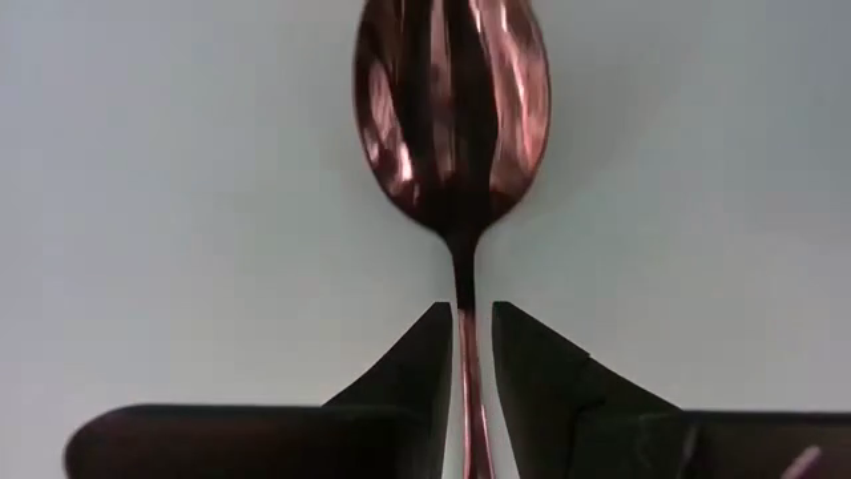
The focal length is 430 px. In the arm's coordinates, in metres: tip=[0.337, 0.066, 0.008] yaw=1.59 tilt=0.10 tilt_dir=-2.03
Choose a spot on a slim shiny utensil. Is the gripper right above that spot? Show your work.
Slim shiny utensil: pixel (450, 55)
Spot straight below the gripper: (469, 291)
Gap right in the picture ≈ -0.006 m
Gap up in the picture ≈ 0.063 m
Picture right, in the arm's axes = (cos(yaw), sin(yaw)) = (cos(1.59), sin(1.59)) = (-0.019, 1.000)
Picture up, in the arm's axes = (-sin(yaw), cos(yaw)) = (-1.000, -0.019)
Move = gap right × picture right + gap up × picture up = -0.006 × (-0.019, 1.000) + 0.063 × (-1.000, -0.019) = (-0.063, -0.007) m
New position = tip + move = (0.337, 0.066) + (-0.063, -0.007) = (0.274, 0.059) m
Length of the move = √((-0.063)² + (-0.007)²) = 0.063 m
Lined up (within 0.02 m)? 0.063 ≥ 0.02, so no
